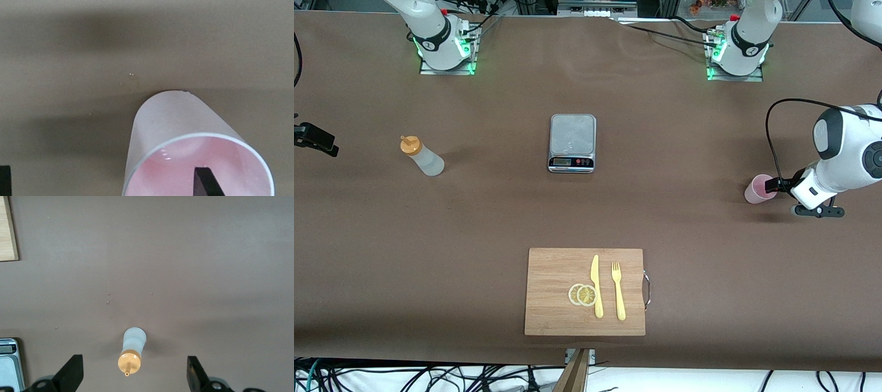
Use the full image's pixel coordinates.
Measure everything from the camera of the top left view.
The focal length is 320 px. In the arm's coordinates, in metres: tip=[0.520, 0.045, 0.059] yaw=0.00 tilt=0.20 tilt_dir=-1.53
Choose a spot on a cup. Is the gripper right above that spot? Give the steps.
Cup: at (178, 134)
Where the gripper would land: (108, 114)
Error right in the picture ≈ 0.037 m
Error up in the picture ≈ 0.027 m (measured parallel to the ground, though from here the point appears below the landing spot)
Picture right, in the arm's axes = (cos(yaw), sin(yaw)) = (cos(0.00), sin(0.00)) = (1.000, 0.000)
Picture up, in the arm's axes = (-sin(yaw), cos(yaw)) = (0.000, 1.000)
Move = error right · picture right + error up · picture up = 0.037 · (1.000, 0.000) + 0.027 · (0.000, 1.000) = (0.037, 0.027) m
New position = tip + move = (0.520, 0.045) + (0.037, 0.027) = (0.557, 0.072) m
Length of the move = √(0.037² + 0.027²) = 0.046 m
Lined up (within 0.02 m)? 0.046 ≥ 0.02, so no
